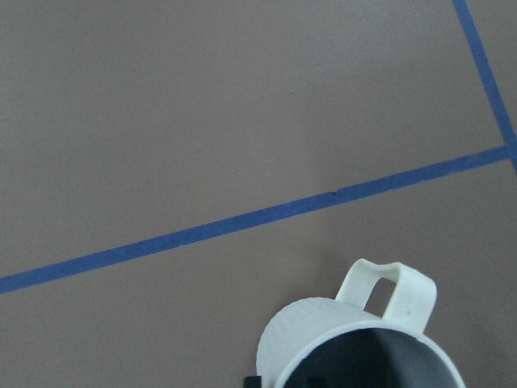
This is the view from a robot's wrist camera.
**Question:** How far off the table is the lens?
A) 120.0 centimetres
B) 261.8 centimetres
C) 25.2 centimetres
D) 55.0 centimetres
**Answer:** C

